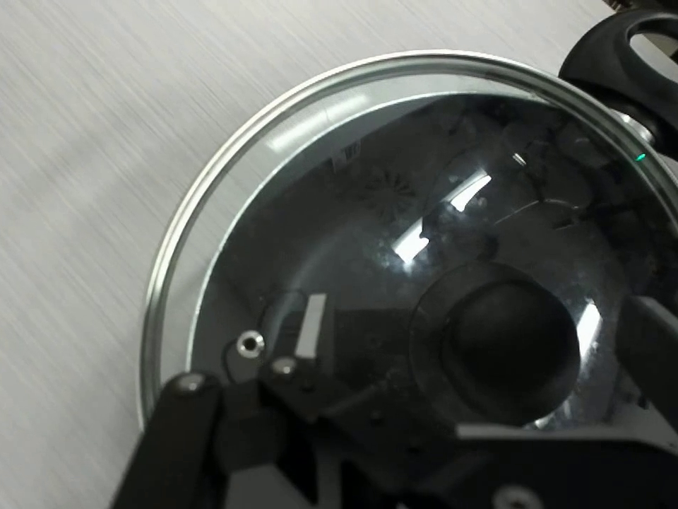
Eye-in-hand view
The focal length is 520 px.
1. distance from camera to the knob at <515, 346> in centimetres?
15.9 centimetres.
2. Which sits closer to the camera, point <197, 108> or point <211, 345>, in this frame?
Point <211, 345>.
3. Which has the larger depth value, point <42, 431> or point <420, 464>?
Point <42, 431>.
4. depth from camera for point <183, 42>
Report lengths in centimetres.
37.6 centimetres.
5. Is point <179, 32> nearer than 16 centimetres to the camera or not? Return a boolean.
False
6. Less than 18 centimetres from the camera: is that where point <82, 477> is? Return a boolean.
False
7. What's the straight distance from the knob at <515, 346> over to point <179, 32> in centimetres?
33.3 centimetres.
